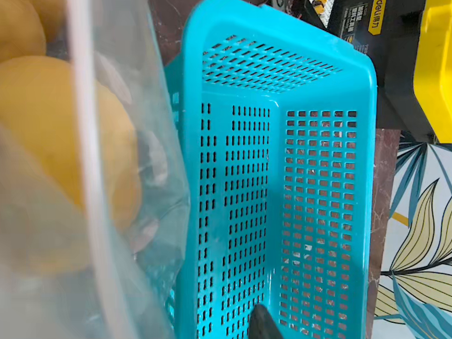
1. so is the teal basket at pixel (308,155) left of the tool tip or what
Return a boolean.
False
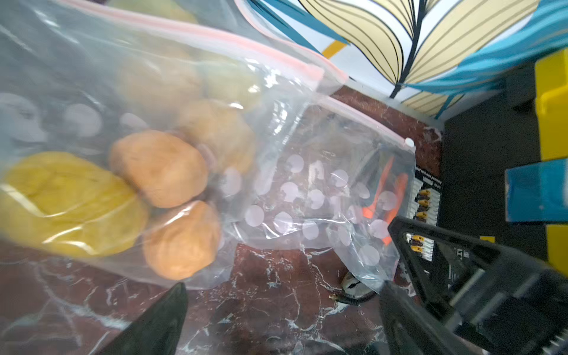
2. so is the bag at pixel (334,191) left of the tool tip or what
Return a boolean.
False
